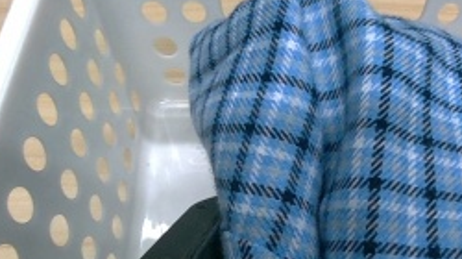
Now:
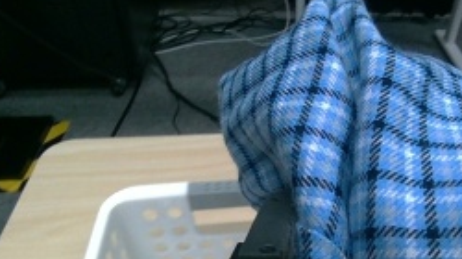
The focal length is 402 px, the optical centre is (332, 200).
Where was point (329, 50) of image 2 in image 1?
moved
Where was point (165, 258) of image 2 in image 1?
[171, 65]
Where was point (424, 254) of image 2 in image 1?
moved
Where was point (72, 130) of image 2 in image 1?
out of view
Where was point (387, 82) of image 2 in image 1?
moved
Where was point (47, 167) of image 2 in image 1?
out of view
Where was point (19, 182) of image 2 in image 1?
hidden
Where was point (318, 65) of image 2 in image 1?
moved
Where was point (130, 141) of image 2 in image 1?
out of view
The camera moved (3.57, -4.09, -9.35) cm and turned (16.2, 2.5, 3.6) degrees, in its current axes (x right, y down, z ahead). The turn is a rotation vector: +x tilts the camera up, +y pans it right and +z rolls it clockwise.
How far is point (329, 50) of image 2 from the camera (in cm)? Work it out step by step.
Same point in image 1: it moved, so can't triangulate
Depth by eye ≈ 7.9 cm
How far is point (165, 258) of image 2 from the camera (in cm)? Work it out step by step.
Same point in image 1: (171, 65)
Lens distortion: small
Corrected for the turn = (171, 65) rotated by (-16.2, -2.5, -3.6) degrees = (154, 192)
Parallax in y = 192 - 258 = -66 px
Pixels from centre = 192 - 200 = -8 px
Depth = (focal length * move down - pixels from centre * move ahead) / parallax = (402 * (-4.09) - (-8) * (-9.35)) / (-66) = (-1644.18 - 74.8) / (-66) = -1718.98 / (-66) = 26.0 cm
